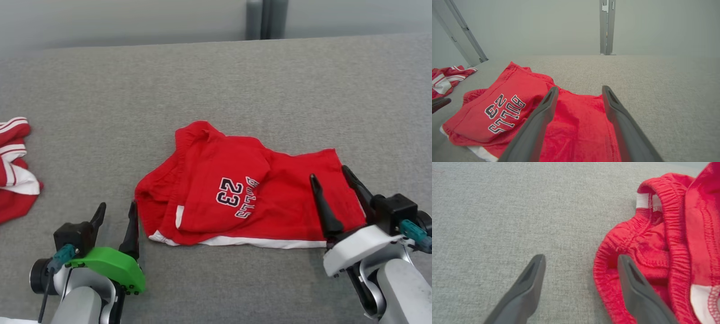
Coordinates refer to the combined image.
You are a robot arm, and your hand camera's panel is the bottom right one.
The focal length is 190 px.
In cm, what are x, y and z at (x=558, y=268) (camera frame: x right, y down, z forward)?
(-1.4, 2.0, 14.5)

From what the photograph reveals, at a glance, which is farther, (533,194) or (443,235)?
(533,194)

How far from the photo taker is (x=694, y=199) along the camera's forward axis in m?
0.156

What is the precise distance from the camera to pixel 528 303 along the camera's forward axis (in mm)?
79

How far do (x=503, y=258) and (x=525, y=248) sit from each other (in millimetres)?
20

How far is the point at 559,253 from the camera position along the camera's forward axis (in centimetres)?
15.5

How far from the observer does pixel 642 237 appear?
13.2 centimetres

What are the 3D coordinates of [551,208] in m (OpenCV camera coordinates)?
(-0.025, -0.036, 0.193)

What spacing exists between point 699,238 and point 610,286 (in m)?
0.075

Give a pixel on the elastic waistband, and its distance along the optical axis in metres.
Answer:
(676,230), 0.148 metres

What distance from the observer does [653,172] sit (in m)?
0.299

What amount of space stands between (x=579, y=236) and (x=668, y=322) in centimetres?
11.6

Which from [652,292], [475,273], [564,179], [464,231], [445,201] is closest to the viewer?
[652,292]

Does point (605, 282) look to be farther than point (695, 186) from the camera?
No

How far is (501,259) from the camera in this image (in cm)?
14.4

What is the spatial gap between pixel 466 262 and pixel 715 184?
213mm

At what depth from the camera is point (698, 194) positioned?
0.159 m

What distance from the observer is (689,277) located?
12.3cm
